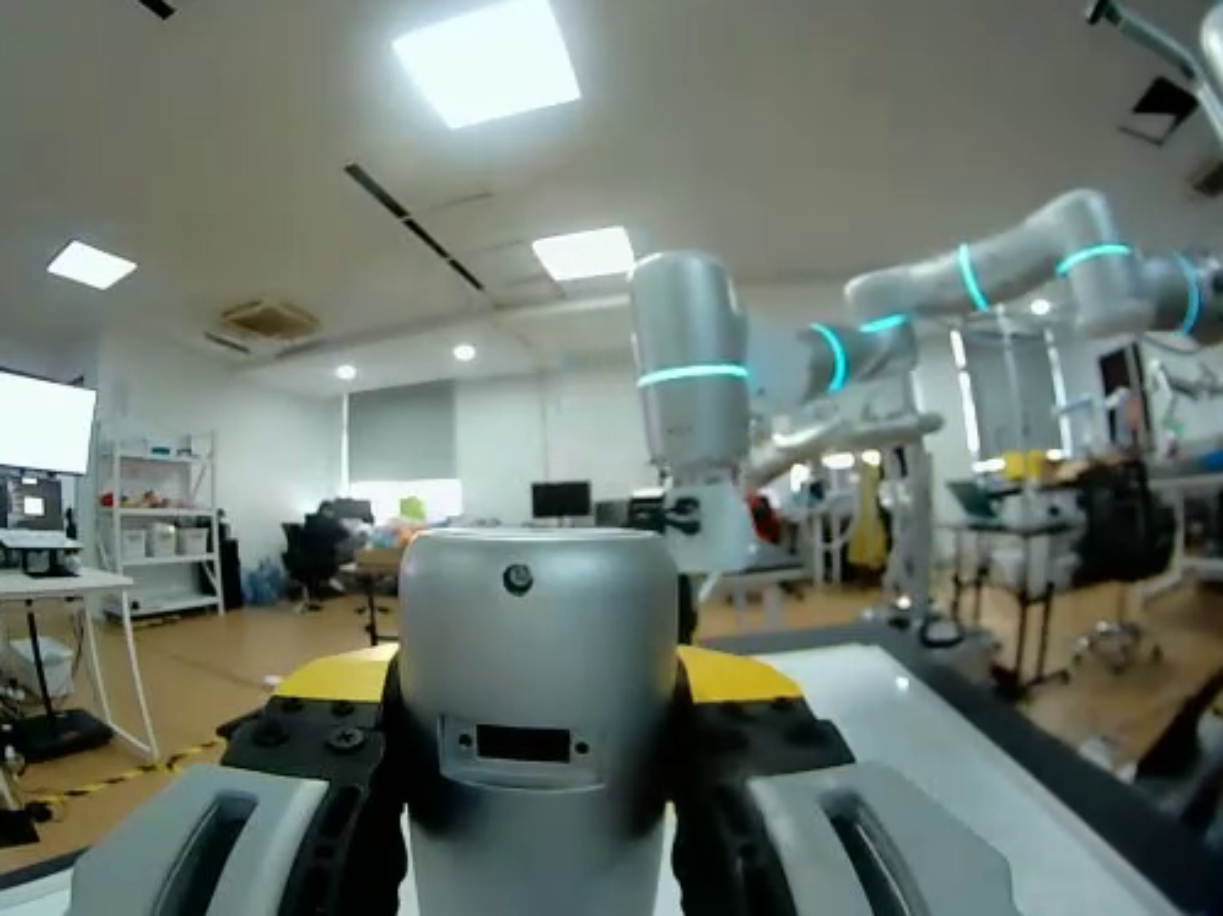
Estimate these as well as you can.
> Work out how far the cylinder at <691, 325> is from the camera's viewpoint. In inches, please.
16.7in.
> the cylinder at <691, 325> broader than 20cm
No.
